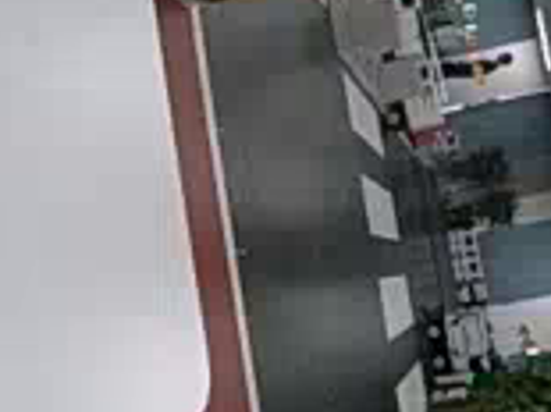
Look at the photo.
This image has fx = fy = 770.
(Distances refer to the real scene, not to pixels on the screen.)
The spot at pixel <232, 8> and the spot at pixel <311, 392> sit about 2.01 metres from each other.
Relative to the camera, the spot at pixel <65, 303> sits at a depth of 0.40 metres.
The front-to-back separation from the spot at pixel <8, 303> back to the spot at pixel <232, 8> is 3.61 metres.
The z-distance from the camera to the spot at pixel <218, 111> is 3.45 metres.
